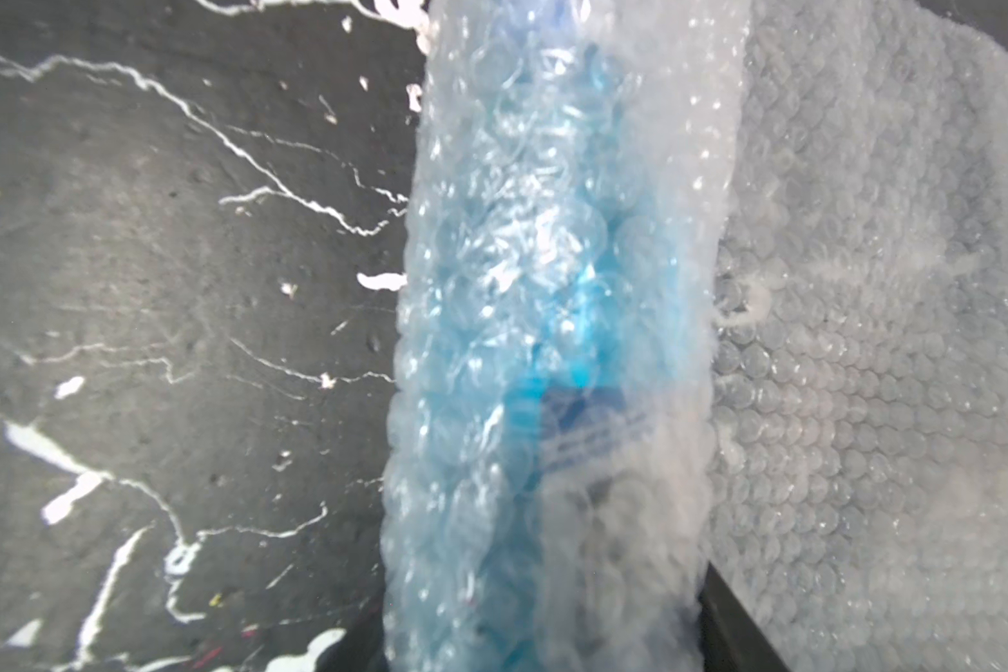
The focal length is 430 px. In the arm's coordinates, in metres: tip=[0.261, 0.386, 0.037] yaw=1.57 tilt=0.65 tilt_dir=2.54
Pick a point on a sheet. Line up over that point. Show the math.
Sheet: at (894, 328)
Spot straight below the gripper: (523, 524)
Error right in the image: about 0.137 m
Error up in the image: about 0.053 m
Image right, in the arm's axes = (cos(yaw), sin(yaw)) = (cos(1.57), sin(1.57)) = (0.001, 1.000)
Image up, in the arm's axes = (-sin(yaw), cos(yaw)) = (-1.000, 0.001)
Move = error right * image right + error up * image up = 0.137 * (0.001, 1.000) + 0.053 * (-1.000, 0.001) = (-0.053, 0.137) m
New position = tip + move = (0.261, 0.386) + (-0.053, 0.137) = (0.208, 0.523) m
Length of the move = sqrt((-0.053)^2 + 0.137^2) = 0.147 m
Already lined up (within 0.02 m)? 0.147 >= 0.02, so no
